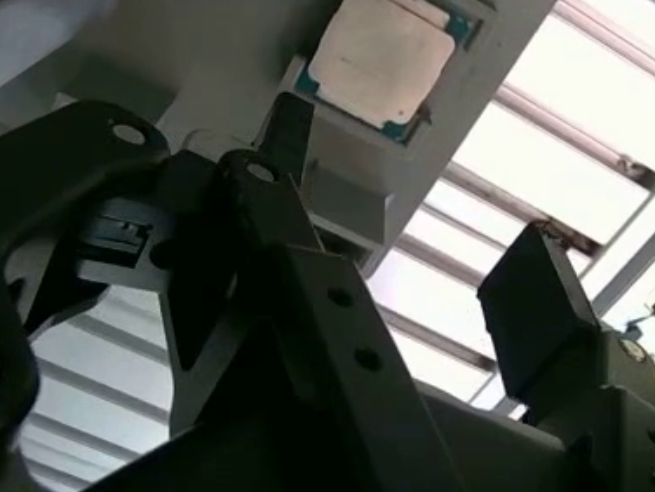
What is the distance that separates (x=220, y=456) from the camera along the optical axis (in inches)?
2.90

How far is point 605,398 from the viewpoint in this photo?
99 millimetres

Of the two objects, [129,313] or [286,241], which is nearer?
[286,241]

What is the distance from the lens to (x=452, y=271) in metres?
0.316

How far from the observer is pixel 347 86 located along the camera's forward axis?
25.1 cm

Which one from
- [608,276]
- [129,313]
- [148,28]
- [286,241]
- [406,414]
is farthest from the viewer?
[129,313]

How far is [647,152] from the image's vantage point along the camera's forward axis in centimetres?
27.6

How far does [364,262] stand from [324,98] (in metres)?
0.063

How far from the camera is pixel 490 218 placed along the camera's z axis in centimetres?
30.0

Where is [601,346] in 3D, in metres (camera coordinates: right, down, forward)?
(0.048, 0.018, 0.119)

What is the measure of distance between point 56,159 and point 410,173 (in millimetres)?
200

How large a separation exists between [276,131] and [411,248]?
0.179m

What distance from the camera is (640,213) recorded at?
29.2 centimetres

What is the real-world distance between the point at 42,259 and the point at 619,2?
23.2cm

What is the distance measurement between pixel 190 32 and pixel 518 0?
4.78 inches

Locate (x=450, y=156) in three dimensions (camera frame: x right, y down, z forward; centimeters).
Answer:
(5.0, -3.7, 27.7)

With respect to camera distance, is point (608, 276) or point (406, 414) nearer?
point (406, 414)

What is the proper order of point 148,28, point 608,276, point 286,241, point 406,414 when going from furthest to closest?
point 608,276, point 148,28, point 286,241, point 406,414

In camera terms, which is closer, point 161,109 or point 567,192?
point 161,109

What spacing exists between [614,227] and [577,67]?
0.077 metres

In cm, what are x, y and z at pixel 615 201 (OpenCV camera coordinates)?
(12.4, -1.9, 29.0)

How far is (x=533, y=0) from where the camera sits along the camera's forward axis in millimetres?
242

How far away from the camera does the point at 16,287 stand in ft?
0.284
